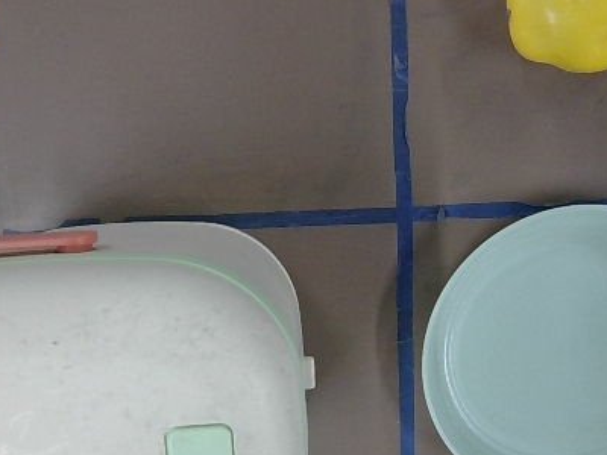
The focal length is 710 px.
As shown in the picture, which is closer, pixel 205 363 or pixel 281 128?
pixel 205 363

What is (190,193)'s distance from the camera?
1.462ft

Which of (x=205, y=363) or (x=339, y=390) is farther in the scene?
(x=339, y=390)

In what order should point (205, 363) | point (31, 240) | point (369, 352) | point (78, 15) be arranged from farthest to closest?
point (369, 352) > point (78, 15) > point (31, 240) > point (205, 363)

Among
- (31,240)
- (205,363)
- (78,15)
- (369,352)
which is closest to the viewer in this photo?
(205,363)

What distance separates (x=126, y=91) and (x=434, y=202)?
20.0cm

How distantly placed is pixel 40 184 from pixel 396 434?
0.28m

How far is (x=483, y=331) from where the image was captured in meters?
0.45

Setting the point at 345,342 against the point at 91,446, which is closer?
the point at 91,446

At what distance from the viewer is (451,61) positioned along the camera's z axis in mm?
430

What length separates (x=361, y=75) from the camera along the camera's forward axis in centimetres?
43.3

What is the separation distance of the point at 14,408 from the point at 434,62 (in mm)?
299

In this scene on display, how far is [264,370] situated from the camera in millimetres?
277

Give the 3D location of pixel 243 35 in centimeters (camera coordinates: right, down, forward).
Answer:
(-3.5, -11.4, 43.1)

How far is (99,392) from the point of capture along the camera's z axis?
271mm

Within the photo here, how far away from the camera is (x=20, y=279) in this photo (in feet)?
0.92

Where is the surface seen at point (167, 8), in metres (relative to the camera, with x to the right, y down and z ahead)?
(-0.079, -0.129, 0.429)

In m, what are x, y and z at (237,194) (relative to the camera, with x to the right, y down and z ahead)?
(-0.041, -0.020, 0.445)

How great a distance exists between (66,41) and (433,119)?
0.734 ft

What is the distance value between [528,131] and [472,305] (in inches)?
4.52

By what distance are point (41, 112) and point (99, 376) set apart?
0.23 metres

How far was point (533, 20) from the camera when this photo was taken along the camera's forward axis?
387 millimetres

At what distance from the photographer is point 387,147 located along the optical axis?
43.9 cm
